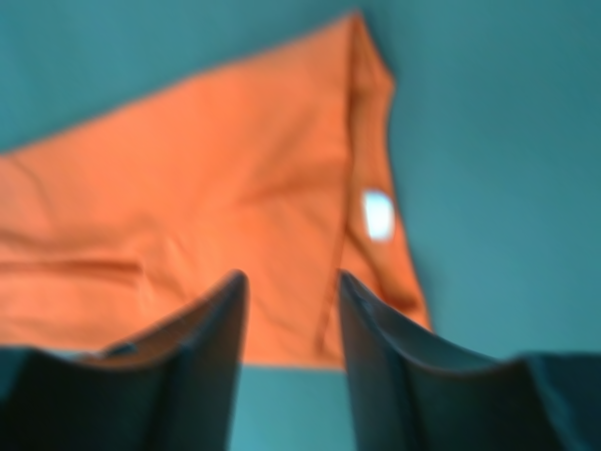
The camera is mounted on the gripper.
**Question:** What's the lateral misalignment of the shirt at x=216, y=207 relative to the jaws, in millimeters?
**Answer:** Roughly 57 mm to the left for the shirt at x=216, y=207.

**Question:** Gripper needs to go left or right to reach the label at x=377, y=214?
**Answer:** Looks like right.

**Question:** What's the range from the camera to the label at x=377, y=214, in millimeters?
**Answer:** Close to 230 mm.

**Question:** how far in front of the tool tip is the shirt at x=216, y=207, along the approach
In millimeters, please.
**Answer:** About 104 mm along the axis.

